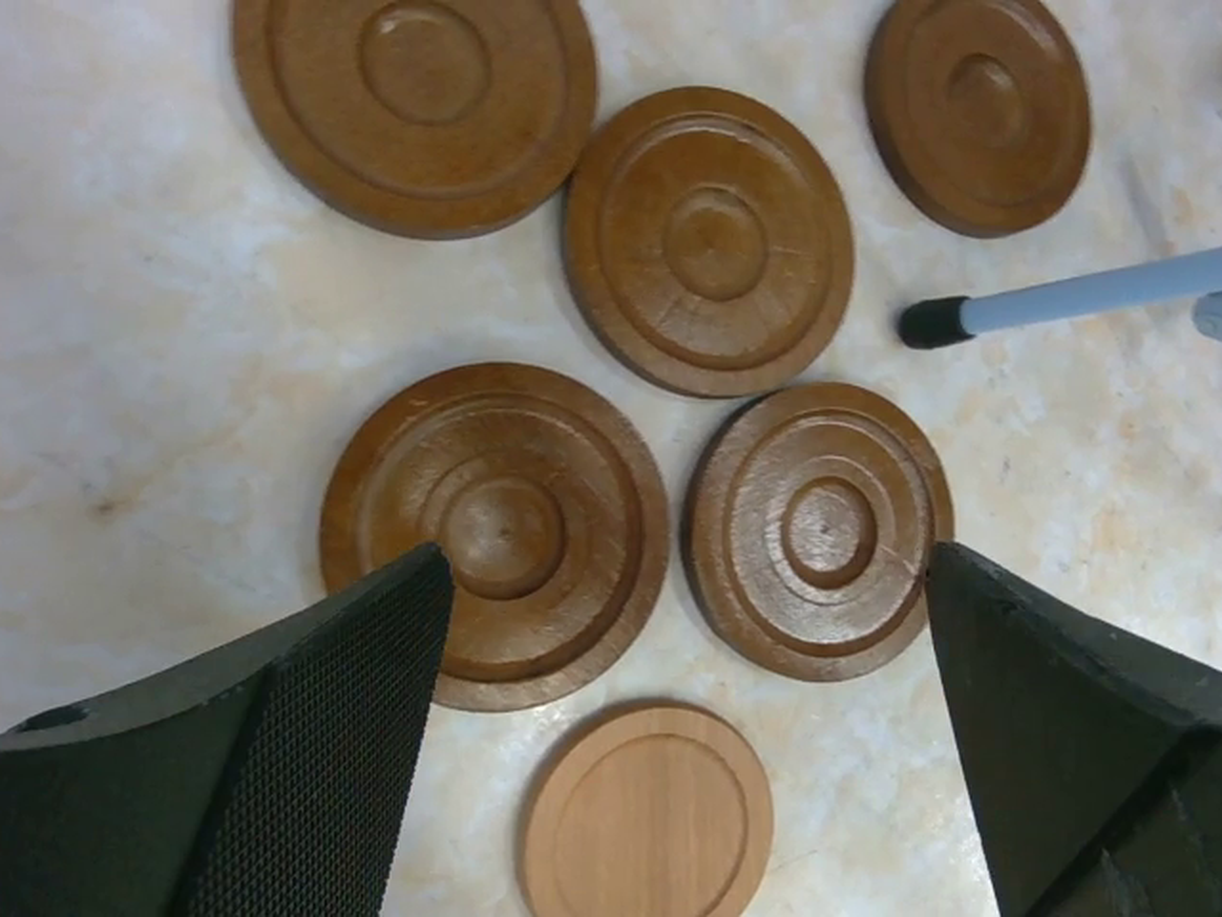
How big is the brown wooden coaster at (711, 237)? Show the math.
Actual size ≈ 10.8 cm
Edge pixels: (709, 88), (709, 396)
Size in the image = 396 − 88 = 308 px
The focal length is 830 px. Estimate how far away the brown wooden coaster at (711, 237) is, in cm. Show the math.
Distance = focal length × actual size / size in the image = 830 × 10.8 / 308 = 29.1 cm
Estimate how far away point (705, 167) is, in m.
0.290
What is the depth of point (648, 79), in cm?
29.3
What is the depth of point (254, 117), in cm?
23.7
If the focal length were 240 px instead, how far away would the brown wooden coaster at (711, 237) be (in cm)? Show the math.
Distance = focal length × actual size / size in the image = 240 × 10.8 / 308 = 8.4 cm
